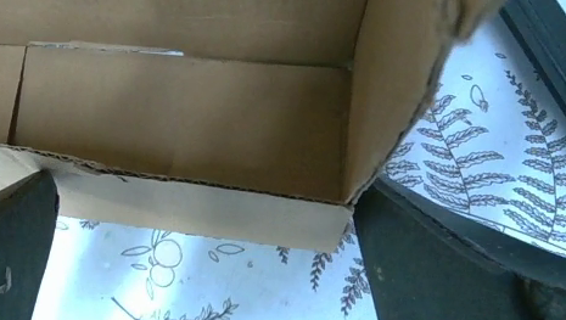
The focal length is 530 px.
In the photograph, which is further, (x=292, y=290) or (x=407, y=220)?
(x=292, y=290)

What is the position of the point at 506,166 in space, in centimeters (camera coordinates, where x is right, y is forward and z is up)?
(7.2, 18.4, -0.1)

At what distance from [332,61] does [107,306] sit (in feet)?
0.376

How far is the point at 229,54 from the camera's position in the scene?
179mm

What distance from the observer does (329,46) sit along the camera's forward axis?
0.169 meters

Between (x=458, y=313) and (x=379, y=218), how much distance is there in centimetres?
4.1

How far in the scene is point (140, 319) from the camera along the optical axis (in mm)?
181

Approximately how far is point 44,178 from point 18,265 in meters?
0.025

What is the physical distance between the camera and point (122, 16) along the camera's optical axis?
0.159 m

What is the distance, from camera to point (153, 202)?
153mm

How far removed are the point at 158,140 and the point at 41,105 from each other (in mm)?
46

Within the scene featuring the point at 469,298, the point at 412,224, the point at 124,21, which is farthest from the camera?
the point at 124,21

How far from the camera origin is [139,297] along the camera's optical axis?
0.596 ft

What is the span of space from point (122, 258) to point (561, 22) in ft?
0.525

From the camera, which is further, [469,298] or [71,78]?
[71,78]

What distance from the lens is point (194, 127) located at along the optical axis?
179 millimetres

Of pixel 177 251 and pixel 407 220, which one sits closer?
pixel 407 220

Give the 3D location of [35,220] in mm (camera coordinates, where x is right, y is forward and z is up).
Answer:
(-62, 126, -16)

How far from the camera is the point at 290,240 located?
172 mm

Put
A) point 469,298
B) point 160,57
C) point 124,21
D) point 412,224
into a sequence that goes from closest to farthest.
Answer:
1. point 469,298
2. point 412,224
3. point 124,21
4. point 160,57

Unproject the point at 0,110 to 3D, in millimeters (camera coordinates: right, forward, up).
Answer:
(-104, 180, 18)

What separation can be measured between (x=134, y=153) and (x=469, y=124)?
113 millimetres

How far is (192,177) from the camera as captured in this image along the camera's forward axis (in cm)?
17.7
